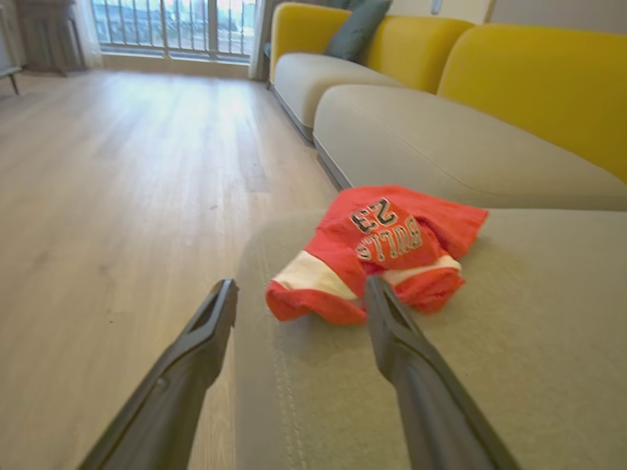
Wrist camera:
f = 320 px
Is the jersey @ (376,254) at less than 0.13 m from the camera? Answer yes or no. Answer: no
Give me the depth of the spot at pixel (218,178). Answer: ~1.318 m
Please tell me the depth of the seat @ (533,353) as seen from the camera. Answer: ~0.254 m
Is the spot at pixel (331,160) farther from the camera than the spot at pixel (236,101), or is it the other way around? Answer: the spot at pixel (236,101)
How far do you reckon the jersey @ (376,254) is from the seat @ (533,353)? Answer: ~0.143 m
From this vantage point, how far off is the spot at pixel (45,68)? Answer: ~2.659 m
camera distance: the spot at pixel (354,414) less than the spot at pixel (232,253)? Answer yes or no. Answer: yes
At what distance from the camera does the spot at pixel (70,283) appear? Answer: ~0.746 m
